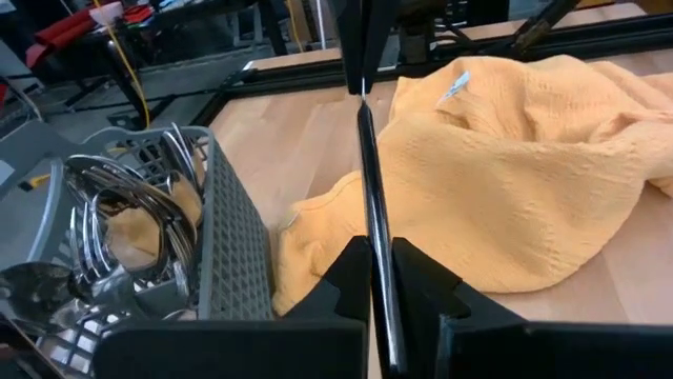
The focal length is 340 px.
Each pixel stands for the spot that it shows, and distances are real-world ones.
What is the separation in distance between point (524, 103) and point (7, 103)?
4735mm

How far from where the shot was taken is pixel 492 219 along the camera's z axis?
0.281m

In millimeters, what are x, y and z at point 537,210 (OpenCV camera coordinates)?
(150, 13, 256)

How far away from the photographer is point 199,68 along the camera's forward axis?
3.639m

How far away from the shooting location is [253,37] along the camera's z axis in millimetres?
2667

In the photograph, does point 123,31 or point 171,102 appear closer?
point 123,31

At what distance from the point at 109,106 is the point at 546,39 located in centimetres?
394.2

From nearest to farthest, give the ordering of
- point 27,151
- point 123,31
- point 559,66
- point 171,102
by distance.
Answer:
point 27,151, point 559,66, point 123,31, point 171,102

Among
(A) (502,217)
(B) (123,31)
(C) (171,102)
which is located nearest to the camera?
(A) (502,217)

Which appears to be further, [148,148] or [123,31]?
[123,31]

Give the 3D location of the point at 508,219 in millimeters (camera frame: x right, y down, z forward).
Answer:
(134, 21, 270)

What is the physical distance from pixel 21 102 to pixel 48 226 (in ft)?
15.539

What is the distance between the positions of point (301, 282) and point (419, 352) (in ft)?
0.770

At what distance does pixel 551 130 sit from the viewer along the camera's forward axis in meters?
0.362

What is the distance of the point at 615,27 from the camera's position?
497 mm

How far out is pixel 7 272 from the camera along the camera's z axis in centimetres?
15.7

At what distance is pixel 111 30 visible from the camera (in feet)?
6.665

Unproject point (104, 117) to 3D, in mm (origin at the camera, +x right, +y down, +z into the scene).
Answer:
(-2237, -719, 3207)

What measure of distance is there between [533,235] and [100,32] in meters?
2.643

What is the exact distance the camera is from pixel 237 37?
104.63 inches

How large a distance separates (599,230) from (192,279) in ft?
0.987

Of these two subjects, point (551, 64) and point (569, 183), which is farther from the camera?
point (551, 64)

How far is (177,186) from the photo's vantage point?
19.8 cm
